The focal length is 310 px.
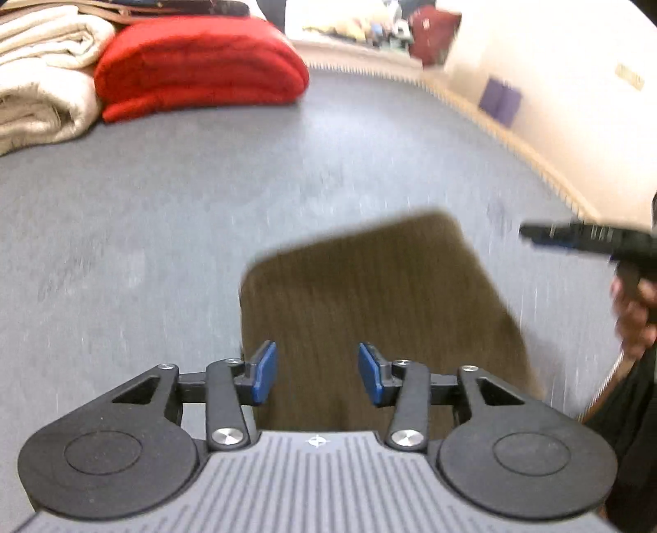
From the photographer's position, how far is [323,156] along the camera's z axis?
21.49 inches

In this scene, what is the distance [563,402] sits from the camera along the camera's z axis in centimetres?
28.5

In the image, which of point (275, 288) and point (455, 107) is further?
point (455, 107)

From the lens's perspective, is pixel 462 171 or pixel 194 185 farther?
pixel 462 171

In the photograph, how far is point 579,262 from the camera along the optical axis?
0.507 metres

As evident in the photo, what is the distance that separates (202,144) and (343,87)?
66.4cm

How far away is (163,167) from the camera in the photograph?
44.2cm

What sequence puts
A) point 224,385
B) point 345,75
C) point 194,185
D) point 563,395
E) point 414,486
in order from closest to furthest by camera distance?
point 414,486 < point 224,385 < point 563,395 < point 194,185 < point 345,75

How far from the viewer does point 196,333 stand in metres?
0.272

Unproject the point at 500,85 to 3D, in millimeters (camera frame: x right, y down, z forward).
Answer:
(871, -903, 1050)

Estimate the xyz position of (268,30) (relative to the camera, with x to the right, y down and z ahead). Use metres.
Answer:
(-0.118, -0.582, 0.546)

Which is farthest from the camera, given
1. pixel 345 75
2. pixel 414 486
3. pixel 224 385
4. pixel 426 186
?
pixel 345 75

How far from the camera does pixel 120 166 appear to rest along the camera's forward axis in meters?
0.427

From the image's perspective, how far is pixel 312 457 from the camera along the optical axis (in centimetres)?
5.1

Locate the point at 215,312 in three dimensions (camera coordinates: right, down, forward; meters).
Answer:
(-0.103, 0.038, 0.293)

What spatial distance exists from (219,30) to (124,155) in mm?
349

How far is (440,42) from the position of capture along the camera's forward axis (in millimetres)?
1103

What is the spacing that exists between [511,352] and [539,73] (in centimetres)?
158.4

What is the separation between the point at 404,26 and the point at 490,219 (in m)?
1.364

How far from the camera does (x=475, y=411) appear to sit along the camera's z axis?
0.063 metres

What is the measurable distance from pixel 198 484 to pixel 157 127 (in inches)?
27.26

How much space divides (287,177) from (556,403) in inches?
20.80
